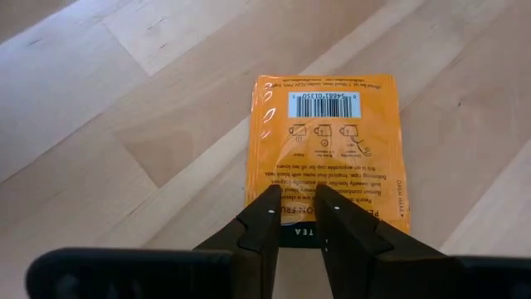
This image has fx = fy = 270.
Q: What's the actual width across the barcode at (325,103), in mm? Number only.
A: 11
